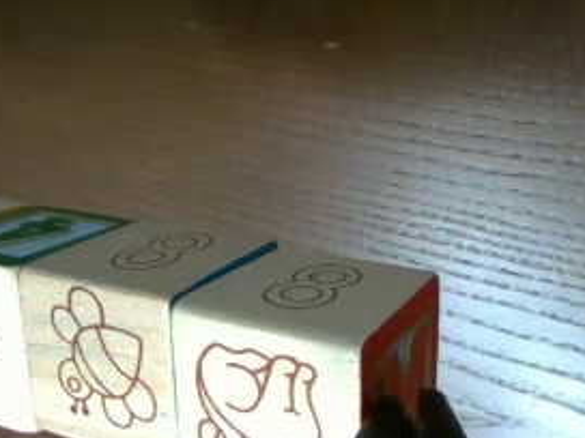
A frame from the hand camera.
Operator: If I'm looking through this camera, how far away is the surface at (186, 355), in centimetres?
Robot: ~10.5 centimetres
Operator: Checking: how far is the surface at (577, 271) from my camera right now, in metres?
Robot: ~0.186 metres
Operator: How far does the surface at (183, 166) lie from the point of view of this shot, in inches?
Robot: ~9.6 inches
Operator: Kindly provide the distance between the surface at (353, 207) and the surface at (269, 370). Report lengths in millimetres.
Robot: ~121 millimetres
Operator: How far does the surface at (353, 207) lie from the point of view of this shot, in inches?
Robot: ~8.5 inches
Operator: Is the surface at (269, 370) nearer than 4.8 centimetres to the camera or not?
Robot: No
